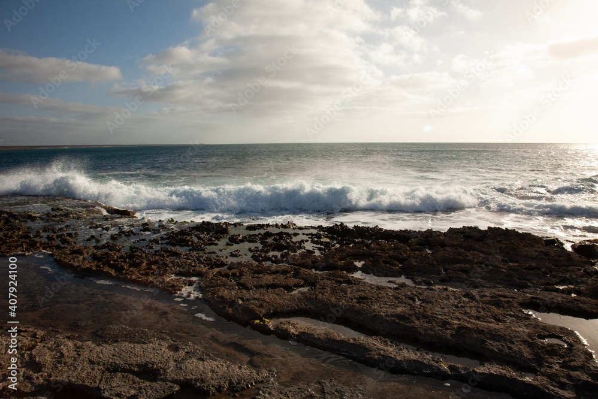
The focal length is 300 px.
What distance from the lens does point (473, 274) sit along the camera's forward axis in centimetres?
651

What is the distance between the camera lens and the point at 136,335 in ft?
13.7

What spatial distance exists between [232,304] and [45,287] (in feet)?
12.8

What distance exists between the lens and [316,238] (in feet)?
30.4

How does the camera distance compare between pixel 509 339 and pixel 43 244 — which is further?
pixel 43 244

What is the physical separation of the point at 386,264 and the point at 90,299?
602cm

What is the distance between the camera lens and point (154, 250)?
8.15 m

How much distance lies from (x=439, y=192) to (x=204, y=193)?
12.1 meters

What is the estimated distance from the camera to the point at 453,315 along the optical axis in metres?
4.71

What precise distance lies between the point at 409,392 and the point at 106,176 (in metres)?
30.0

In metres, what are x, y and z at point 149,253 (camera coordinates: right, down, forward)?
(-3.87, 1.40, 7.76)

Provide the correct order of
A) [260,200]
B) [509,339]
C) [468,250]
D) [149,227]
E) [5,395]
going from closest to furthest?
[5,395], [509,339], [468,250], [149,227], [260,200]

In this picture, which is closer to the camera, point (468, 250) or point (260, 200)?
point (468, 250)

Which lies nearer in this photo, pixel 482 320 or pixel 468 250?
pixel 482 320

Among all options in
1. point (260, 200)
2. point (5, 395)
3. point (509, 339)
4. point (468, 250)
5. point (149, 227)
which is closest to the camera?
point (5, 395)

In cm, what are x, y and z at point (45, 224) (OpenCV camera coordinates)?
(-937, 92, 1109)

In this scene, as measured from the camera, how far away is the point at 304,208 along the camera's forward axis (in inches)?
576

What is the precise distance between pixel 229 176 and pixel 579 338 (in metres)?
23.2

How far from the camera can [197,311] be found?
501 cm

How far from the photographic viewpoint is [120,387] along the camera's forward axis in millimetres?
3277

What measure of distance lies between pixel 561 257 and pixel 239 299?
7677 mm

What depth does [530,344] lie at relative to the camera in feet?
13.3

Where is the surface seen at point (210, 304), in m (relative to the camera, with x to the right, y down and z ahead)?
(-1.54, 1.83, 5.22)
